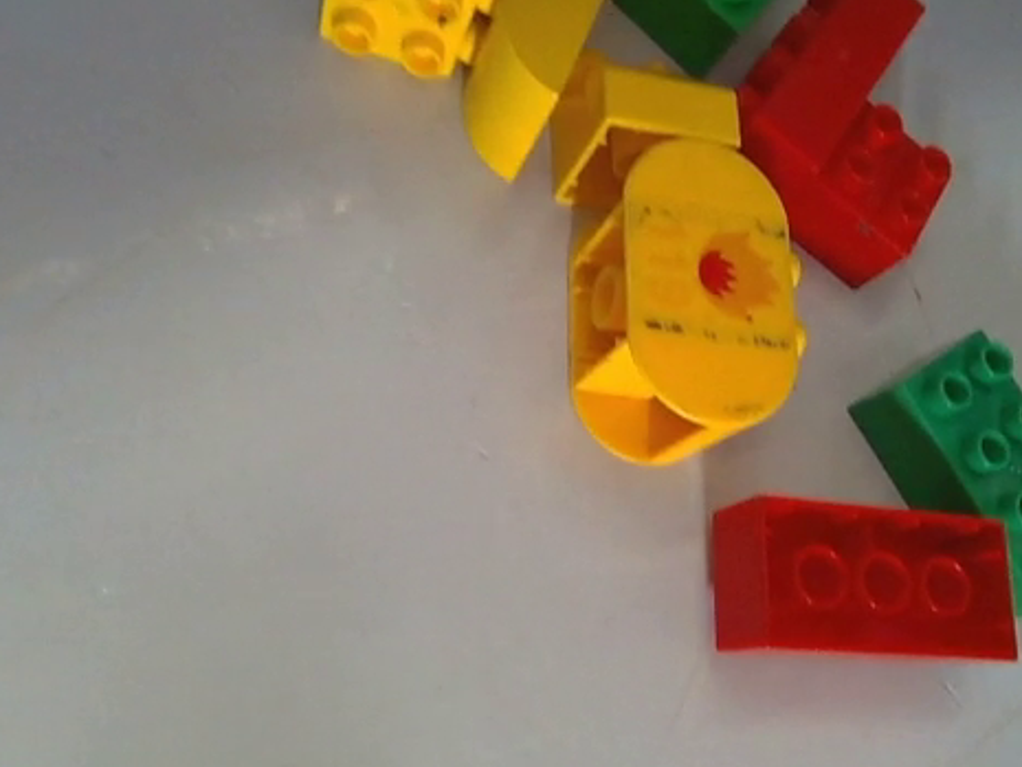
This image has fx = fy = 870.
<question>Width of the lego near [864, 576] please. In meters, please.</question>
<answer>0.031 meters</answer>
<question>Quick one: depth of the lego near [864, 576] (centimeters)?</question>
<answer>18.0 centimeters</answer>
